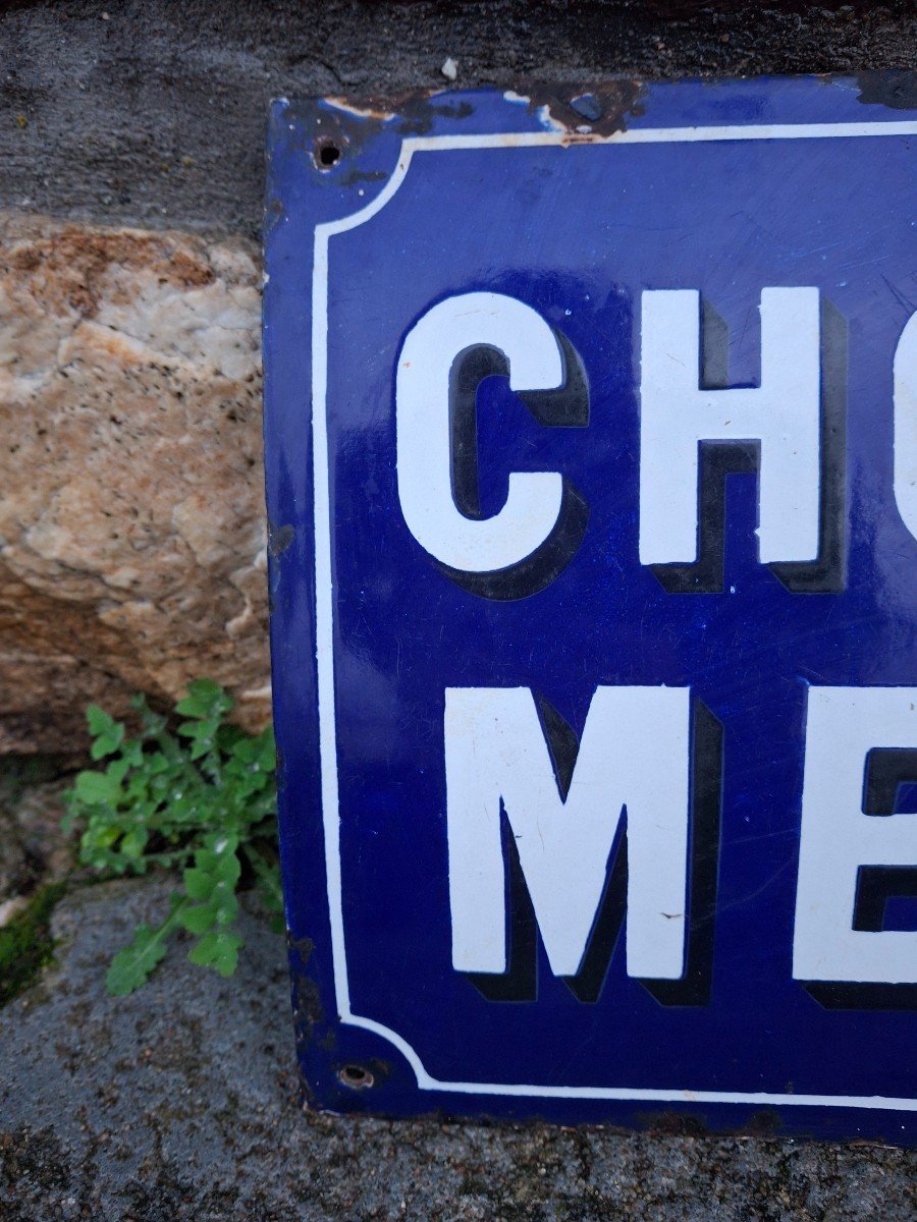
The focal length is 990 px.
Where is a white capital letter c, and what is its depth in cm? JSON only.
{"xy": [434, 430], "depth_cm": 26.1}
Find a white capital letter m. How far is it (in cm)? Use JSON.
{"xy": [568, 826], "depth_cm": 26.4}
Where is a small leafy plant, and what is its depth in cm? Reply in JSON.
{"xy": [179, 824], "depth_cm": 33.2}
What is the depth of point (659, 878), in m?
0.26
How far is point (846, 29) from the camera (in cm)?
27.2
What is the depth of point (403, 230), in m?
0.26
